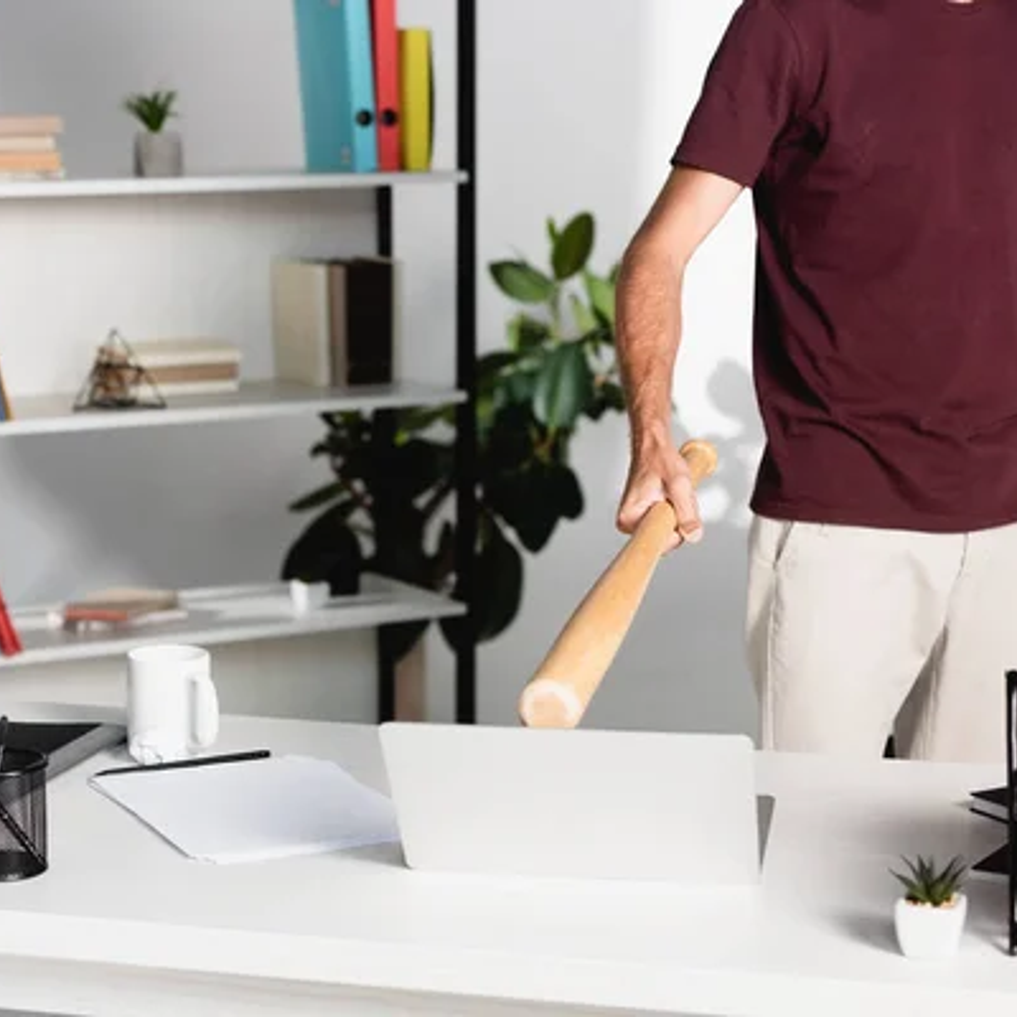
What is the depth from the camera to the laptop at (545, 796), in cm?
179.5
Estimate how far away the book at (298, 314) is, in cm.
428.1
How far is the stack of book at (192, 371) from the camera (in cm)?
418.0
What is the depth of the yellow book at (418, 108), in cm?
416.4
